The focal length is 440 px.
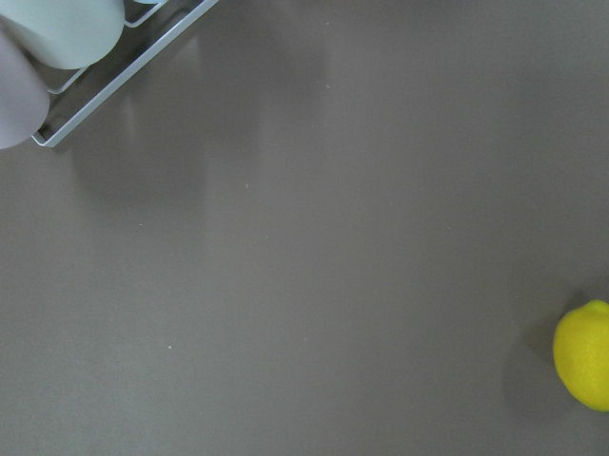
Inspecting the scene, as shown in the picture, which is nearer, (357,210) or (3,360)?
(357,210)

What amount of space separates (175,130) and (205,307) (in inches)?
6.37

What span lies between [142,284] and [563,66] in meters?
0.416

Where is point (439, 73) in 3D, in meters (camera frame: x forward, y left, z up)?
(0.378, -0.115, 0.134)

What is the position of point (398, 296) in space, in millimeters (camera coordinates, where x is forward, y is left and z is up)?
(399, -84, -60)

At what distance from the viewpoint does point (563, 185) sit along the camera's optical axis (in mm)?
383

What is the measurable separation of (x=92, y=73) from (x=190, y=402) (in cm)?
31.1

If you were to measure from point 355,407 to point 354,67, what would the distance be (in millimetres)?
305

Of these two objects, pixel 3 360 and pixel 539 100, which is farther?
pixel 3 360

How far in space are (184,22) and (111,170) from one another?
0.473ft

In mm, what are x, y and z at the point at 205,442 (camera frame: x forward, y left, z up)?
(419, 95, -201)

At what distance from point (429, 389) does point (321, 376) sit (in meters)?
0.100

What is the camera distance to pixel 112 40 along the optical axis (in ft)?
1.005

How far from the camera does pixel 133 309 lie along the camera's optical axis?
41.0cm

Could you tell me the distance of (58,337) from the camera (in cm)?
41.5

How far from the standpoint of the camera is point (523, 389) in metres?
0.402

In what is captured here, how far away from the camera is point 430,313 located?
0.399m

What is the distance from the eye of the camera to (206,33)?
38.4cm

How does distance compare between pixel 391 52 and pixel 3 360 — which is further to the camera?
pixel 3 360

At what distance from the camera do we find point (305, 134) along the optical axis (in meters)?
0.388

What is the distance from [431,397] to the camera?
406 mm
